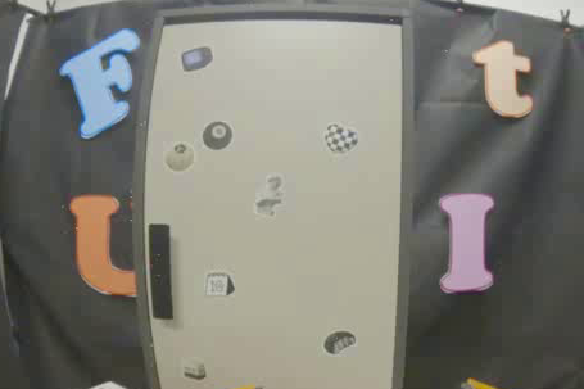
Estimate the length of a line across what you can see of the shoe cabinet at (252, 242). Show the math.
True span ≈ 35.8 cm
Opposite edges: (145, 240), (400, 246)
Span in pixels = √((400 - 145)² + (246 - 240)²) = 255 px
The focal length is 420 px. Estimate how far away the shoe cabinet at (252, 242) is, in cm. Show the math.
Distance = focal length · true span / span in pixels = 420 · 35.8 / 255 = 59.0 cm
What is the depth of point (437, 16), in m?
1.12
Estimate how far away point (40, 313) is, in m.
1.04
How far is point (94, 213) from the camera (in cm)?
106.9
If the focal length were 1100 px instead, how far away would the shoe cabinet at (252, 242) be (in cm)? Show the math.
Distance = focal length · true span / span in pixels = 1100 · 35.8 / 255 = 154.4 cm
